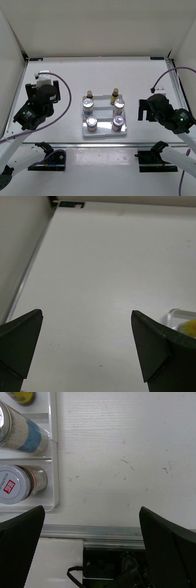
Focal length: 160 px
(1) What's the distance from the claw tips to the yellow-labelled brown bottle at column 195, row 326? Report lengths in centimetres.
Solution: 28.4 centimetres
